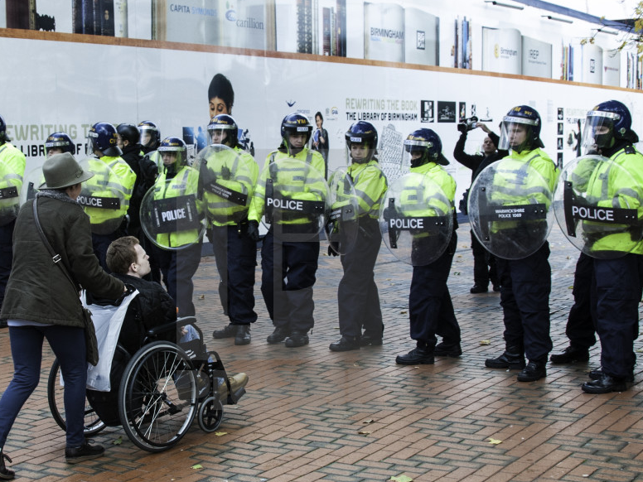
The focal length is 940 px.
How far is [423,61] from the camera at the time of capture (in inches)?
763

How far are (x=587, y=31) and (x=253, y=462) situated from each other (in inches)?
907

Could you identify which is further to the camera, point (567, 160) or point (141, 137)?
point (567, 160)

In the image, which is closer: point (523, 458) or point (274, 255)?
point (523, 458)

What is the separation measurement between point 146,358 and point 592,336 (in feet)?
13.2

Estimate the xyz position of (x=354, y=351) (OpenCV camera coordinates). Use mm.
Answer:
(295, 1002, 8547)

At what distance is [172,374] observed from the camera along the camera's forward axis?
19.3 feet

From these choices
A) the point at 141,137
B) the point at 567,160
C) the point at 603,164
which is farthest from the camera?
the point at 567,160

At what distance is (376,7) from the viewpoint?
17.9 meters

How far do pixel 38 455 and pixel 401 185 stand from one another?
3607 millimetres

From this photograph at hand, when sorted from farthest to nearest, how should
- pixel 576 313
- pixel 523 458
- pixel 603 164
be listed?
pixel 576 313 → pixel 603 164 → pixel 523 458

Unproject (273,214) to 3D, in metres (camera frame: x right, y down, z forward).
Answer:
(-0.43, -0.24, 8.43)

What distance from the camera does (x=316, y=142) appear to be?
1655 cm

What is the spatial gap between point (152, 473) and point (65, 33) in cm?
864

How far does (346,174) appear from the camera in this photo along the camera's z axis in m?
8.31

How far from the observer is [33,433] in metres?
6.16

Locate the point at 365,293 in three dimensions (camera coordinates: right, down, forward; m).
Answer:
(0.40, 0.48, 8.58)

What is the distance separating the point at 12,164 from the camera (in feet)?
32.2

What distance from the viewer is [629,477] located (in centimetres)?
512

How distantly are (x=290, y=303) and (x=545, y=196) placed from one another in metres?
2.78

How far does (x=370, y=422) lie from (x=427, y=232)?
1.95 meters

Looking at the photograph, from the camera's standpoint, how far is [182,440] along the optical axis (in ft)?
19.7

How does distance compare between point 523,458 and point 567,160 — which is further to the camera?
point 567,160
